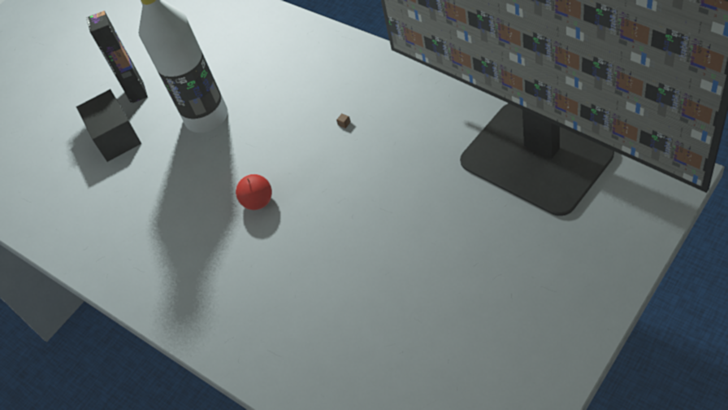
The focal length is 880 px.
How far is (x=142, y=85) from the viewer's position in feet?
5.699

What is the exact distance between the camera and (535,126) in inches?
56.84

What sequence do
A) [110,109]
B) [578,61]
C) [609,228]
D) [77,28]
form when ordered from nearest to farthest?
[578,61] < [609,228] < [110,109] < [77,28]

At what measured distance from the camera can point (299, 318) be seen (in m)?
1.400

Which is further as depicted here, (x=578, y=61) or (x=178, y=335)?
(x=178, y=335)

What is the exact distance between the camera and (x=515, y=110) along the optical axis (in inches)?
61.28

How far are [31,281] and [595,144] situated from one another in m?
1.655

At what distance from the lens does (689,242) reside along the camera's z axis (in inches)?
94.72

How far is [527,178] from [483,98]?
0.208 meters

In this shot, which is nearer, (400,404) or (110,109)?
(400,404)

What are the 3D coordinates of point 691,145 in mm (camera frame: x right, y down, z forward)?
(451, -82, 1212)

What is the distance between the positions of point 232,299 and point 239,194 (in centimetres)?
18.6

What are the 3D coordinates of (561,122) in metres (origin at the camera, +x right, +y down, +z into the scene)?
(0.308, -0.128, 1.369)

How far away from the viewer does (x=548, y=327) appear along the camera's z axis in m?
1.315

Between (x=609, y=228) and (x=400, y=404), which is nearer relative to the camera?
(x=400, y=404)

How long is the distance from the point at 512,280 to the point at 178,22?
70.2 centimetres

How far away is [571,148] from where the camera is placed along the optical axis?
1.487 metres

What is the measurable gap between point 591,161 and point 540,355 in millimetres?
361

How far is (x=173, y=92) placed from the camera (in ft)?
5.212

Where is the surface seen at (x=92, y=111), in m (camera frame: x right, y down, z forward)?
(-0.513, -0.175, 1.659)

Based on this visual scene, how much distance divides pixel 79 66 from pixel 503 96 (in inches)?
36.74

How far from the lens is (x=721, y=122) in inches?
44.95

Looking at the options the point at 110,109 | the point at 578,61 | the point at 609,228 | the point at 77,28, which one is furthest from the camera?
the point at 77,28
